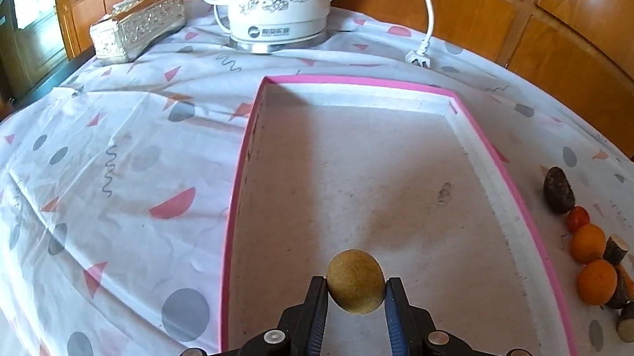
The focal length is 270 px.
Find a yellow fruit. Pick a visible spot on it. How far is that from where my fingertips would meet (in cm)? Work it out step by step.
Where the fingertips would meet: at (353, 283), depth ≈ 13.1 cm
Yellow fruit: at (355, 277), depth ≈ 10.8 cm
Forward = object depth − fingertip depth = 10.8 − 13.1 = -2.3 cm
Right of the fingertips ≈ 0.1 cm
Down from the fingertips ≈ -0.9 cm
Distance = √(forward² + right² + down²) = √((-2.3)² + 0.1² + (-0.9)²) = 2.5 cm
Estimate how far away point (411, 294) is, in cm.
15.0
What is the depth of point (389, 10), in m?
0.358
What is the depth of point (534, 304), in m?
0.146
